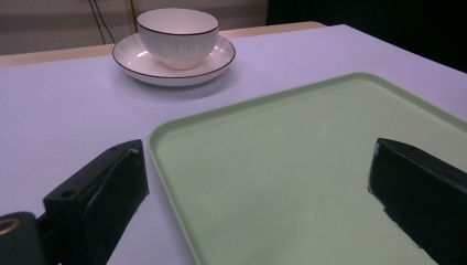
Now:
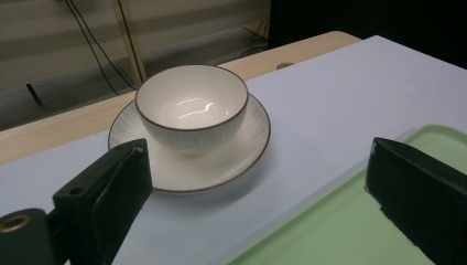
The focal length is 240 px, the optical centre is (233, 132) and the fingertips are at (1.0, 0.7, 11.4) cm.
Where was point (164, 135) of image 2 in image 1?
[154, 39]
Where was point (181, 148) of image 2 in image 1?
[165, 54]
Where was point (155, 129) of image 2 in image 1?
[148, 35]
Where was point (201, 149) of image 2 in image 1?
[180, 57]
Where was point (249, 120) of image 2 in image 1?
[218, 48]
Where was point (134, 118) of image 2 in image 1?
[133, 45]
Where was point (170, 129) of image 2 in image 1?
[159, 33]
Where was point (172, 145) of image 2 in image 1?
[159, 49]
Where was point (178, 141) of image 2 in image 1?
[164, 45]
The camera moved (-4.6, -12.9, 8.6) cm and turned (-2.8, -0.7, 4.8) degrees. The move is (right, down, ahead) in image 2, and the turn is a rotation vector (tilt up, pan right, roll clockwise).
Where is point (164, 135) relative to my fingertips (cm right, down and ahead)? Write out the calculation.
In image 1: (154, 39)
Lens distortion: small
Without the rotation = (154, 39) rotated by (2.8, 0.7, -4.8) degrees = (148, 33)
Parallax in y = 33 - 135 = -102 px
Pixels from centre = 33 - 132 = -99 px
Depth = (focal length × move down - pixels from centre × move ahead) / parallax = (240 × (-12.9) - (-99) × 8.6) / (-102) = (-3096 - (-851.4)) / (-102) = -2244.6 / (-102) = 22.0 cm
Right of the camera = (x - centre x) × depth / focal length = (164 - 233) × 22.0 / 240 = -6.3 cm
Down from the camera = (y - centre y) × depth / focal length = (135 - 132) × 22.0 / 240 = 0.3 cm
From the fingertips = (right, down, depth) - fingertips = (-6.3, 0.3, 22.0) - (1.0, 0.7, 11.4) = (-7.3, -0.4, 10.6) cm
Would the fingertips close on that exact spot? no
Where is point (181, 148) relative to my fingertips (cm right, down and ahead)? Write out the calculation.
In image 1: (165, 54)
Lens distortion: small
Without the rotation = (165, 54) rotated by (2.8, 0.7, -4.8) degrees = (160, 47)
Parallax in y = 47 - 148 = -101 px
Pixels from centre = 47 - 132 = -85 px
Depth = (focal length × move down - pixels from centre × move ahead) / parallax = (240 × (-12.9) - (-85) × 8.6) / (-101) = (-3096 - (-731)) / (-101) = -2365 / (-101) = 23.4 cm
Right of the camera = (x - centre x) × depth / focal length = (181 - 233) × 23.4 / 240 = -5.1 cm
Down from the camera = (y - centre y) × depth / focal length = (148 - 132) × 23.4 / 240 = 1.6 cm
From the fingertips = (right, down, depth) - fingertips = (-5.1, 1.6, 23.4) - (1.0, 0.7, 11.4) = (-6.1, 0.9, 12.0) cm
Would the fingertips close on that exact spot? no
